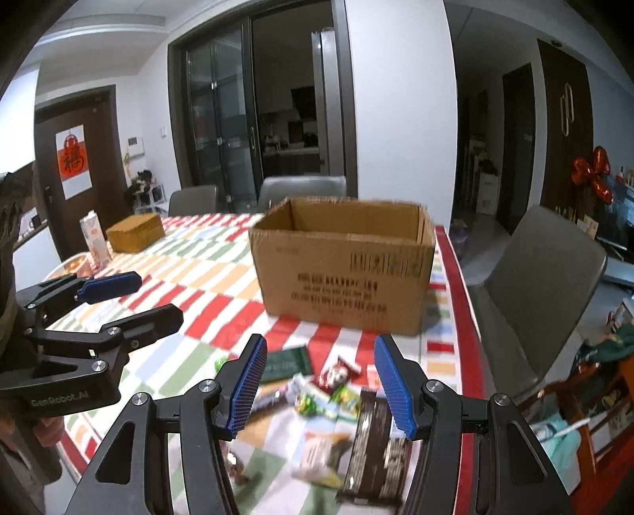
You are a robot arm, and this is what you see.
1. What's the 3D distance the point at (504, 377) to the point at (360, 346)?
~0.47m
2. Which has more distance from the camera: the point at (274, 134) or the point at (349, 455)?
the point at (274, 134)
3. What distance is there between the point at (115, 208) and the point at (203, 182)?
~0.94m
4. Give the depth of the point at (203, 182) relative to the camera.
~1.86m
5. Give me the depth of the point at (349, 148).
~1.28m
6. Say the depth of the point at (360, 346).
~0.31m
